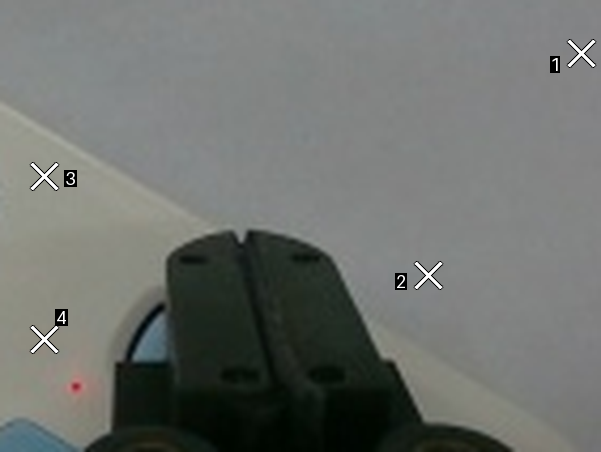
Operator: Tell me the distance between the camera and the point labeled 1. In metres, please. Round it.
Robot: 0.15 metres
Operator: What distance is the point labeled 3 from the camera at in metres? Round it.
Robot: 0.11 metres
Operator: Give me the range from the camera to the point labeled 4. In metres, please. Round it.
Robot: 0.11 metres
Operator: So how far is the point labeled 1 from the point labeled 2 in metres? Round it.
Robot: 0.04 metres
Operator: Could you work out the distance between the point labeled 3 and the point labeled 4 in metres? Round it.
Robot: 0.02 metres
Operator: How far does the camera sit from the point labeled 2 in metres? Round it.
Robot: 0.14 metres
